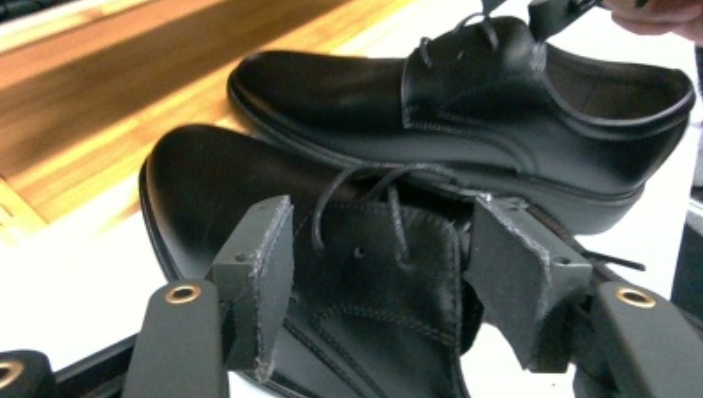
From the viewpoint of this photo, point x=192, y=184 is 187 millimetres away.
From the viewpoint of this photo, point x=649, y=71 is 209 millimetres away.
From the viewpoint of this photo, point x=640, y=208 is 272 millimetres away.
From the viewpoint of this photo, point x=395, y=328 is 118 millimetres away.
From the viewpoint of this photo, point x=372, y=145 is 235 millimetres away.
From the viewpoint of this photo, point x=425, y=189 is 129 millimetres away.
